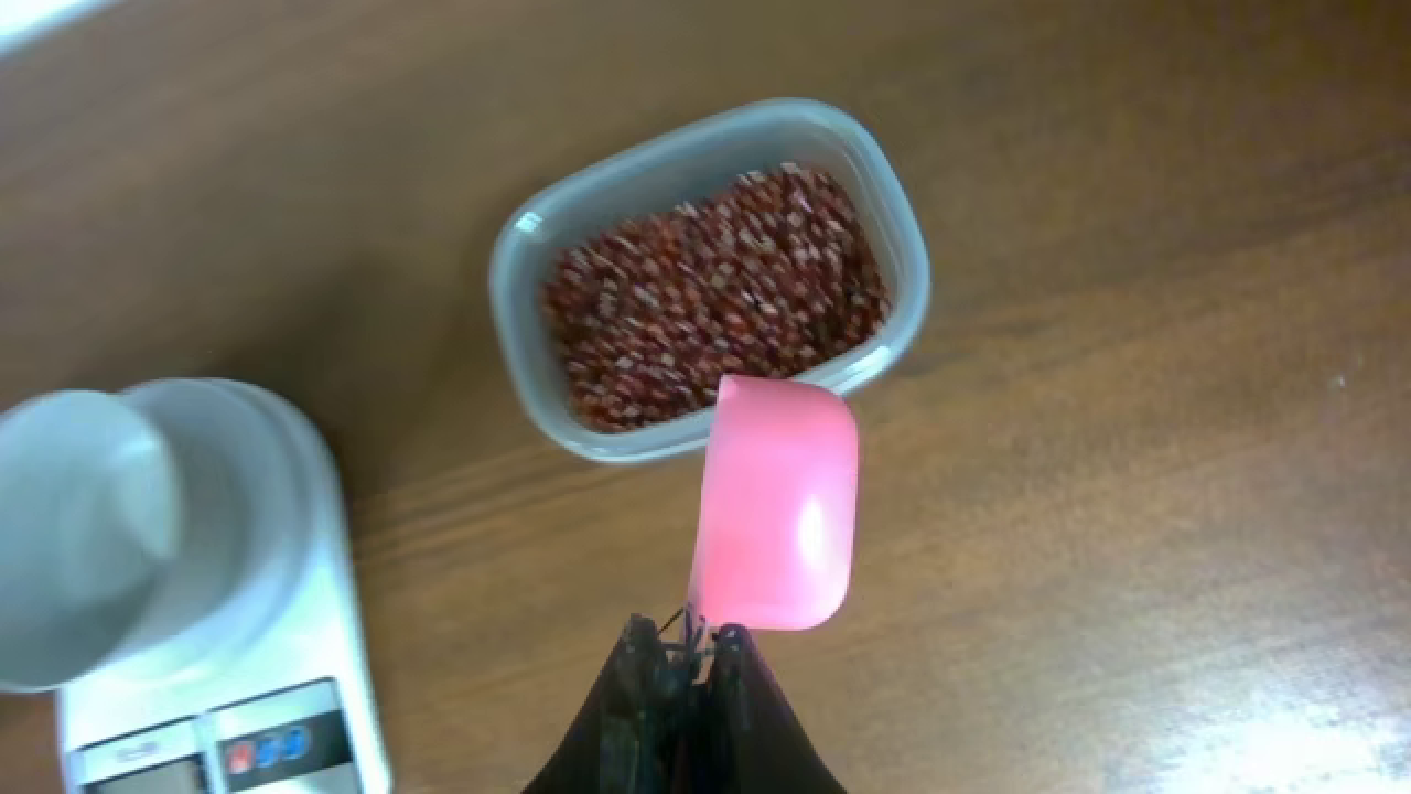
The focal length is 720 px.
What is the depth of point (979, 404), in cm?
31.4
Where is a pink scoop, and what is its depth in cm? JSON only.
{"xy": [772, 565], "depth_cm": 10.6}
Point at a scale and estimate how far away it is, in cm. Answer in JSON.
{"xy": [232, 709], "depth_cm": 32.7}
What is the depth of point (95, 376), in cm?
40.8
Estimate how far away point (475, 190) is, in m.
0.39
